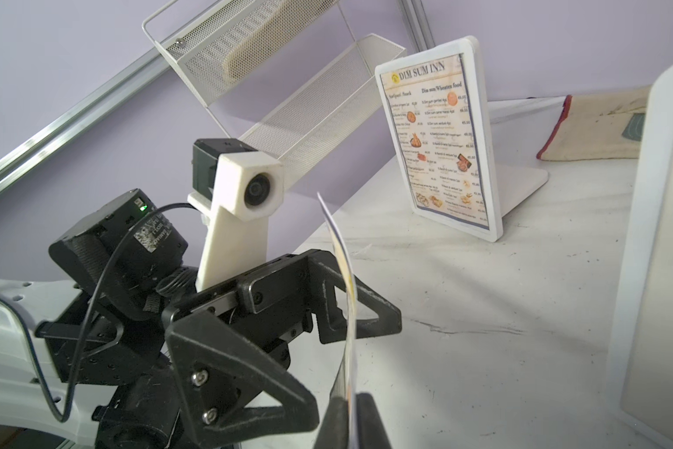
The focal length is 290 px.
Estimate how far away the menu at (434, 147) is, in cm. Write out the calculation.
Physical size ≈ 19.0 cm
Edges: (420, 63), (446, 215)
Size in the image = √((446 − 420)² + (215 − 63)²) = 154 px
Distance = focal length × physical size ÷ size in the image = 290 × 19.0 ÷ 154 = 35.8 cm
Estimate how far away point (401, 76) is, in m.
0.364
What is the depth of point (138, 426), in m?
0.304
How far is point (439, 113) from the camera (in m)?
0.344
